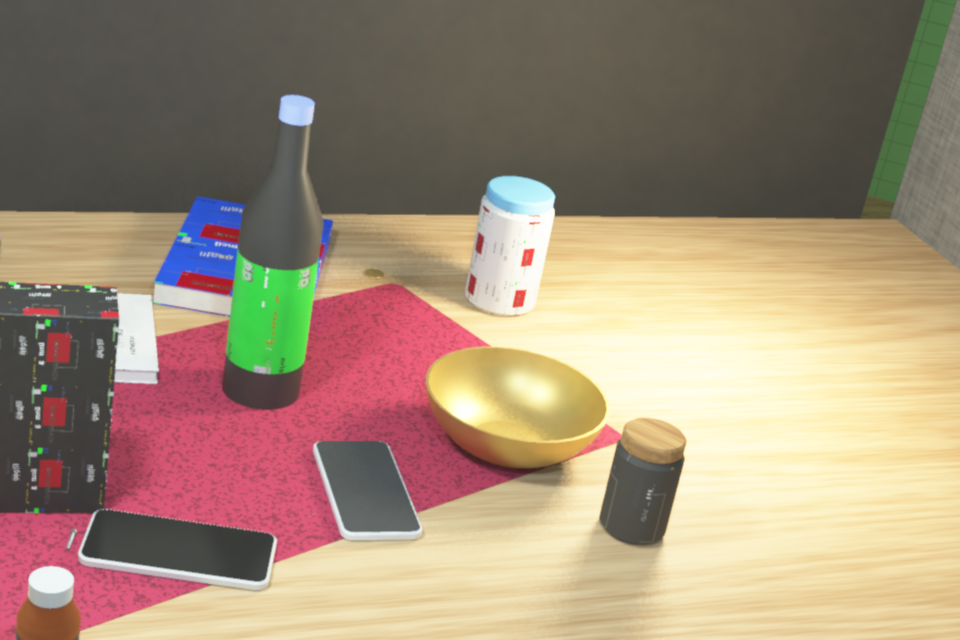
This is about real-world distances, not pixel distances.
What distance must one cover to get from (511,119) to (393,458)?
75.0 centimetres

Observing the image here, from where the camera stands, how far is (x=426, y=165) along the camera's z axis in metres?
2.17

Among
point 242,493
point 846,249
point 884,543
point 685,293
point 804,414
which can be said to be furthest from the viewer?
point 846,249

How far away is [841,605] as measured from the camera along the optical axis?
147.5 centimetres

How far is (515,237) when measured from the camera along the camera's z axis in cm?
181.9

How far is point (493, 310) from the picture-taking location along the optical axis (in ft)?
6.10

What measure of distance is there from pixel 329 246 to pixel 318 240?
0.41 m

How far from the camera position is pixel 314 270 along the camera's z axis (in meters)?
1.56

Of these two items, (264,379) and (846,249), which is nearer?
(264,379)

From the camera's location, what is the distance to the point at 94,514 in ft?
4.56

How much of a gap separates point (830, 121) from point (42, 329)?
137.2cm

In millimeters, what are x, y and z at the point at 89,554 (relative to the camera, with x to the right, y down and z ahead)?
(-314, 188, 1341)

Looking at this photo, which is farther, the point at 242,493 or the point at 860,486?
the point at 860,486

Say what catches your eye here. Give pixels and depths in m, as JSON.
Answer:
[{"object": "bottle", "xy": [49, 607], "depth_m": 1.146}]

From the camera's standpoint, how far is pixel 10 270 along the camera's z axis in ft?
5.79

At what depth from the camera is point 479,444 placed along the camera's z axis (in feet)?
5.03

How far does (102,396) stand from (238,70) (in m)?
0.75

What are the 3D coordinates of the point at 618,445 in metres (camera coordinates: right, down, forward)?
(0.123, 0.112, 1.487)
